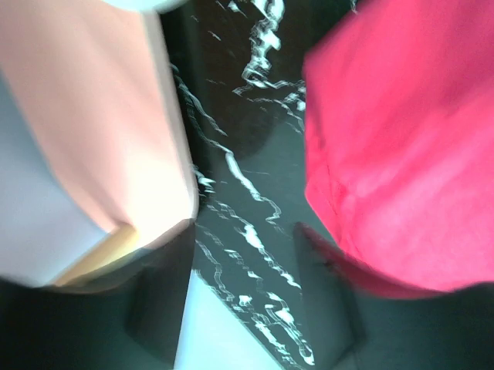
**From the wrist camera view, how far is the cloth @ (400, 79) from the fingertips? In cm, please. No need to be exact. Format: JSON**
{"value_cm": 12}

